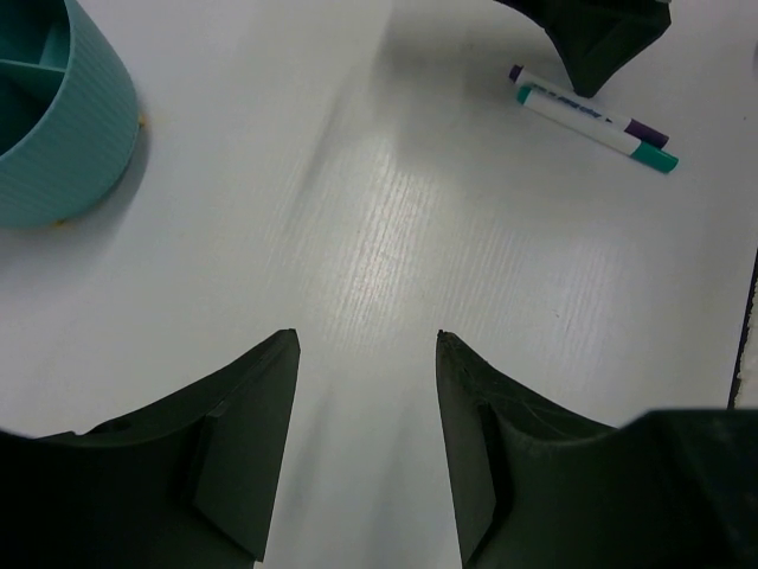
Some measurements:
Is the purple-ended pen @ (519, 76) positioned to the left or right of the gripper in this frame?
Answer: right
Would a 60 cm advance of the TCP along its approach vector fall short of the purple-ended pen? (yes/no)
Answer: No
